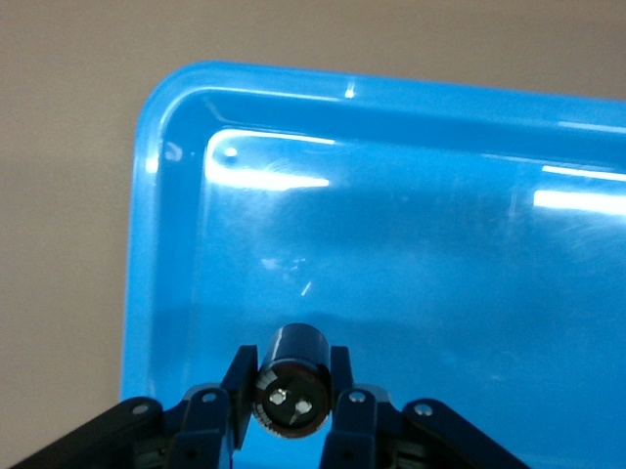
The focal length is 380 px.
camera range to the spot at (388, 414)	4.6 in
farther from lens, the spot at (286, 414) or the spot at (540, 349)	the spot at (540, 349)
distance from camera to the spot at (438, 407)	4.3 in
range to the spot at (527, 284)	7.7 in
